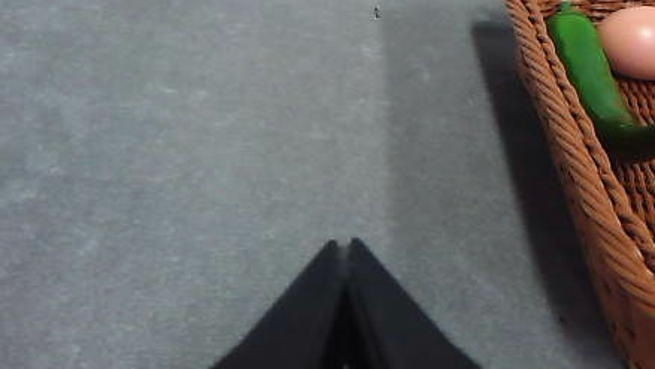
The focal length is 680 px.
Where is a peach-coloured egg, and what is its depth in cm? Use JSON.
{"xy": [648, 42], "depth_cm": 39.0}
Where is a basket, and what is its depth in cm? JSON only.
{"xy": [648, 290], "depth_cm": 20.3}
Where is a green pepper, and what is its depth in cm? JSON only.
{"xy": [599, 76], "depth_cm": 35.5}
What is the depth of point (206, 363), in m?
0.232
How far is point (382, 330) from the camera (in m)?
0.088
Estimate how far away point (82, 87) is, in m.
0.360
